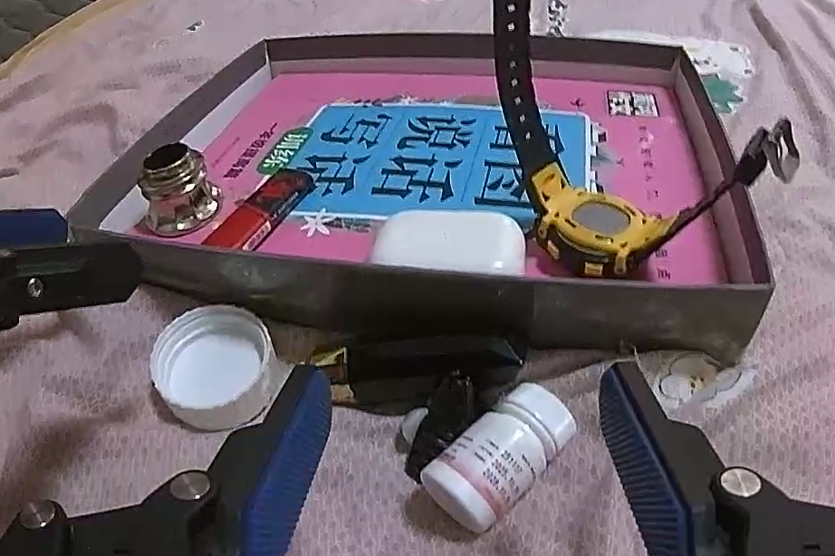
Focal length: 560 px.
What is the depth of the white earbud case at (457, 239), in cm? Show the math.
Real size ≈ 5.7 cm
Endpoints: (375, 235), (525, 244)
Size in pixels = √((525 − 375)² + (244 − 235)²) = 150 px
Depth = focal length × real size ÷ size in pixels = 560 × 5.7 ÷ 150 = 21.3 cm
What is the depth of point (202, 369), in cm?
19.2
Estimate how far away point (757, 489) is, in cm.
7.0
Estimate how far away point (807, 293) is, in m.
0.21
